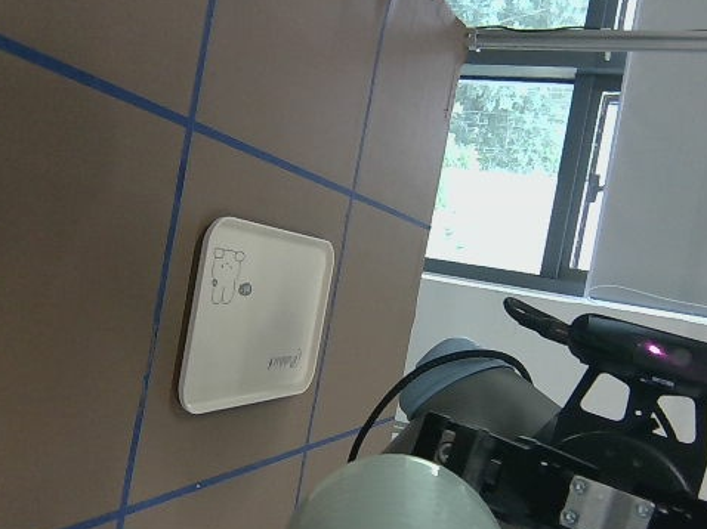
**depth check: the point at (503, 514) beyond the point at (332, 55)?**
No.

